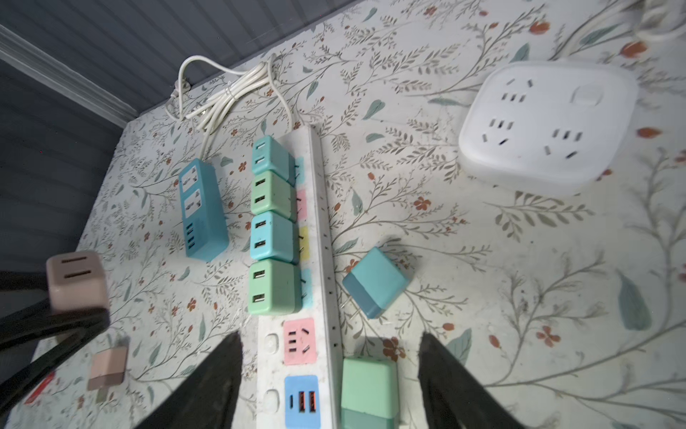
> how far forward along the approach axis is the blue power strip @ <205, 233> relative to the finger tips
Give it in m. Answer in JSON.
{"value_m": 0.215}
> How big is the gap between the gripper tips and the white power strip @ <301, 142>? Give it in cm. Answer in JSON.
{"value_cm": 24.2}
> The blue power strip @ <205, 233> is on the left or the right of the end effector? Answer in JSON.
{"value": "left"}
